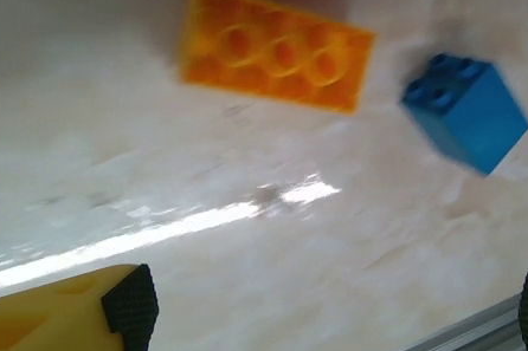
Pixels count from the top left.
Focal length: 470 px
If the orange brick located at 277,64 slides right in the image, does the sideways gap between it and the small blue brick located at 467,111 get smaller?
yes
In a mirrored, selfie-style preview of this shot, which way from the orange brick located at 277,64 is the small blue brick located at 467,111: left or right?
left
